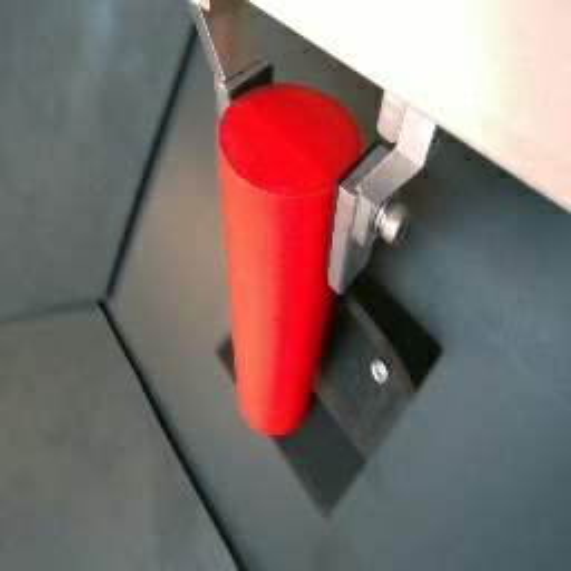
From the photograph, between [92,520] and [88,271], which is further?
[88,271]

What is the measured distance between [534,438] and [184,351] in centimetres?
28.0

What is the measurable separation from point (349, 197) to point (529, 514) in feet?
0.62

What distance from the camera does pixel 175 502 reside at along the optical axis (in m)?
0.33

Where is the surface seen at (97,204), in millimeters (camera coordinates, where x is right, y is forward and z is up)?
(-190, 362, 64)

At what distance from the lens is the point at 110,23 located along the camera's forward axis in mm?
303

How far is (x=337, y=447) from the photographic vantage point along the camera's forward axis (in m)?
0.24

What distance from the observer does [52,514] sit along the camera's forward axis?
32.5 cm

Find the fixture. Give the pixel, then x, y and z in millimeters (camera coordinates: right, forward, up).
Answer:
[277, 402], at (-1, 193, -49)

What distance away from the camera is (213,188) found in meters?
0.31

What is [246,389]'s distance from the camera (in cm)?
19.8

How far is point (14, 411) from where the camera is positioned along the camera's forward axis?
1.199ft

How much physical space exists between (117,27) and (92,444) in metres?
0.30

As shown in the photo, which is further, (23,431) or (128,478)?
(23,431)

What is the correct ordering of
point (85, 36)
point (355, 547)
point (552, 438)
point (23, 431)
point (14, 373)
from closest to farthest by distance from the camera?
point (552, 438) < point (355, 547) < point (85, 36) < point (23, 431) < point (14, 373)

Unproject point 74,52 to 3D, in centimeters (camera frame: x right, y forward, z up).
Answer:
(-18.4, 30.9, 15.7)

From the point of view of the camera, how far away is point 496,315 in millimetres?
199

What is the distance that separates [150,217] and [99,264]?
81 mm
